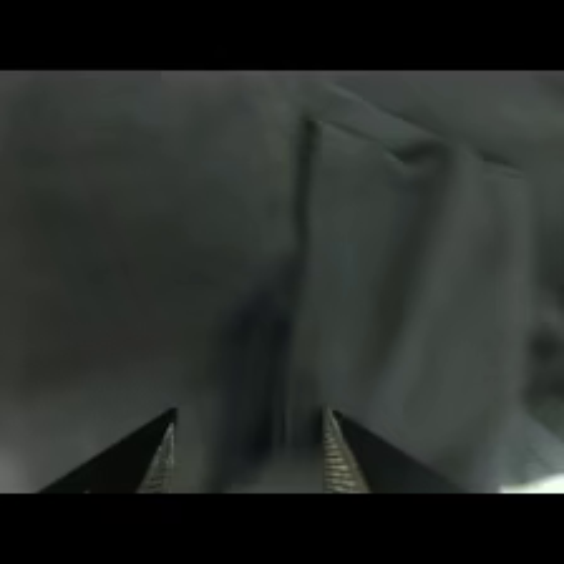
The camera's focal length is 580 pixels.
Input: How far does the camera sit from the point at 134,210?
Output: 22 cm
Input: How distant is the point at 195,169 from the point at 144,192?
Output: 2 cm
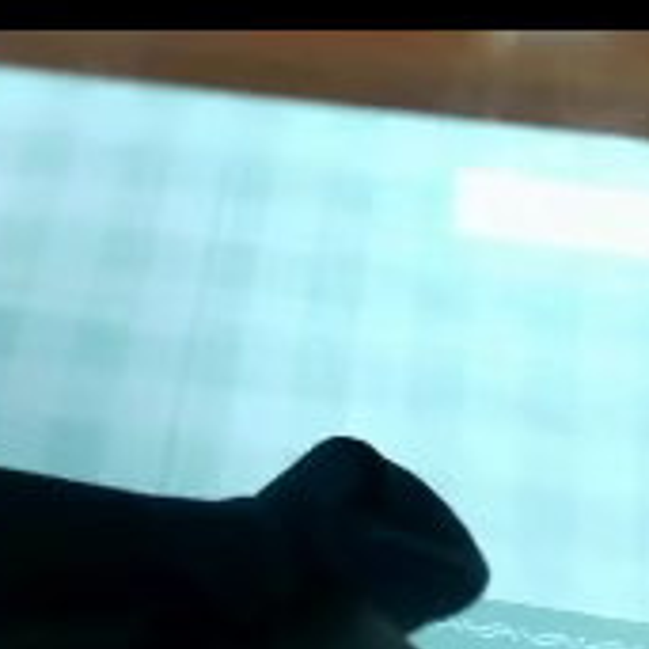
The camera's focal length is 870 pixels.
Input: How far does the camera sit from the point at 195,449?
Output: 58 cm
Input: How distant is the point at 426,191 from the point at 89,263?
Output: 26 cm
